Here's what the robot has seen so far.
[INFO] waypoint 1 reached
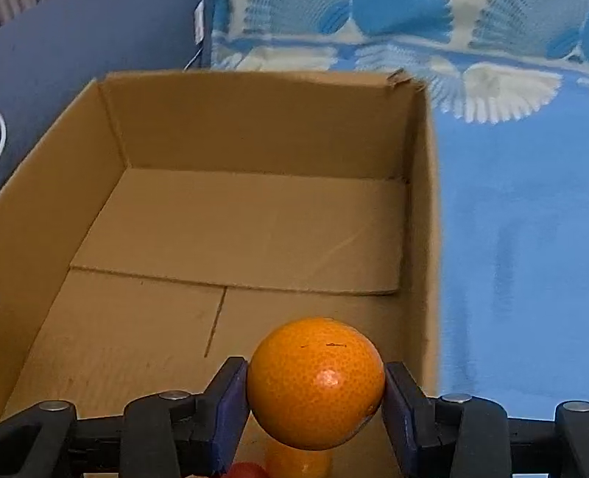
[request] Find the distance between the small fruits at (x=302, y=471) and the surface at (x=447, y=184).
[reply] The distance is about 32.9 cm.
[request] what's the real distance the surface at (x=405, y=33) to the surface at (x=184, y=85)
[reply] I get 35.0 cm.
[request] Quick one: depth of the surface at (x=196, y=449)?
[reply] 9.3 cm, roughly.
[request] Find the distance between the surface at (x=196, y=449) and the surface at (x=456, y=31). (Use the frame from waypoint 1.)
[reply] The distance is about 66.6 cm.
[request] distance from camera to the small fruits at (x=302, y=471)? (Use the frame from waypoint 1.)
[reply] Estimated at 27.1 cm.
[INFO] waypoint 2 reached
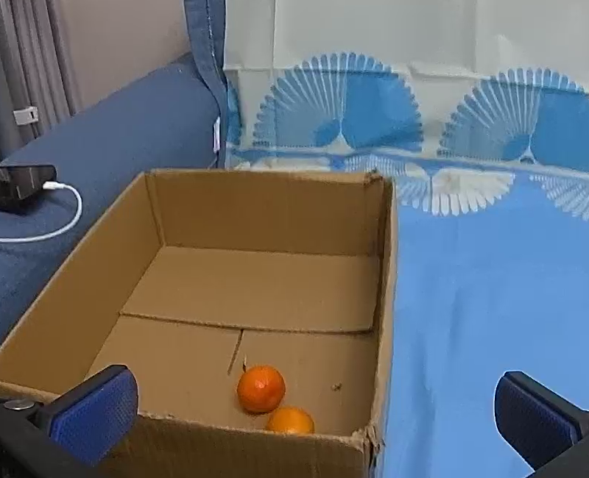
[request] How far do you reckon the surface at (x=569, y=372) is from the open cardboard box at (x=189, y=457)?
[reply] roughly 36.3 cm
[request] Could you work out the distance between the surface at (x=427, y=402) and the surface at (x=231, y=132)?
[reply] My estimate is 58.9 cm.
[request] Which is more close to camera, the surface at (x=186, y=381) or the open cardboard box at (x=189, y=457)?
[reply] That's the open cardboard box at (x=189, y=457).
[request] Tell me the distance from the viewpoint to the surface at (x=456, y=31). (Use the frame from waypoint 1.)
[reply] Around 64.4 cm.
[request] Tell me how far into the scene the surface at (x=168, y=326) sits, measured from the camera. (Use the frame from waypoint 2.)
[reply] I'd say 54.7 cm.
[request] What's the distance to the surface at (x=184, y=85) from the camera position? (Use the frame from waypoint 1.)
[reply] The surface at (x=184, y=85) sits about 44.8 cm away.
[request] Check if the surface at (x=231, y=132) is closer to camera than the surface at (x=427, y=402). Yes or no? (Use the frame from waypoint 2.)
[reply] No.
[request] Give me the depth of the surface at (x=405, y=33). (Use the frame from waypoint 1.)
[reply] Roughly 66.9 cm.
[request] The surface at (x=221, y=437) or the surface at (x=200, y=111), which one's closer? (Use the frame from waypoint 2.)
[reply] The nearer one is the surface at (x=221, y=437).
